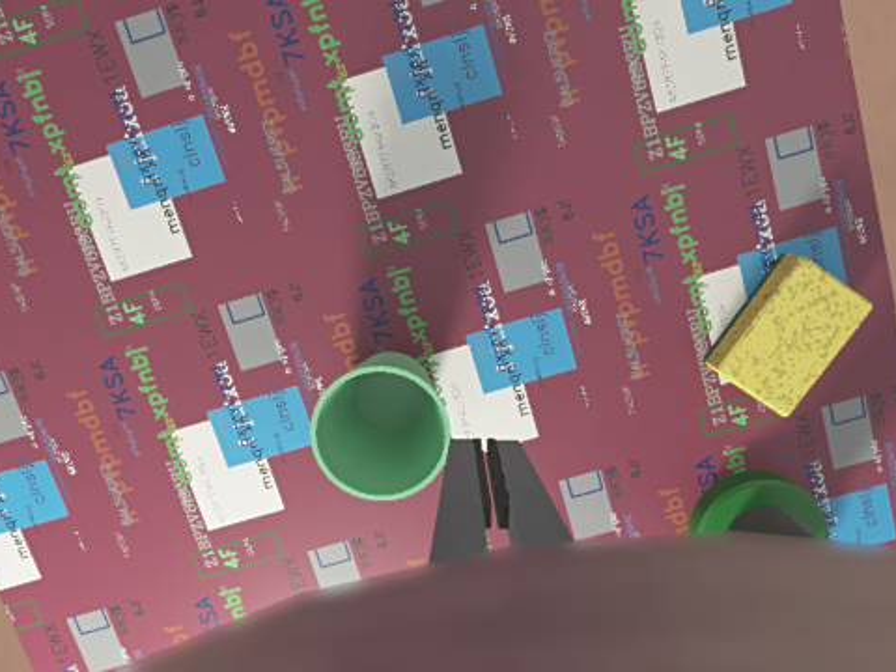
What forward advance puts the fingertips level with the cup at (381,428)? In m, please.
0.334 meters.

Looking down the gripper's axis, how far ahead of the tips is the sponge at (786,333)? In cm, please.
Still 31.1 centimeters.

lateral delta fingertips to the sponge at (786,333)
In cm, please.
20.9 centimeters to the right to line up with the sponge at (786,333).

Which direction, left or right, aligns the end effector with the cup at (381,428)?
From what I can see, left.

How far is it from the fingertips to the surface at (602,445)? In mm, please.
The surface at (602,445) is 378 millimeters away.

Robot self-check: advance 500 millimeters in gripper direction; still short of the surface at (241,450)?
No

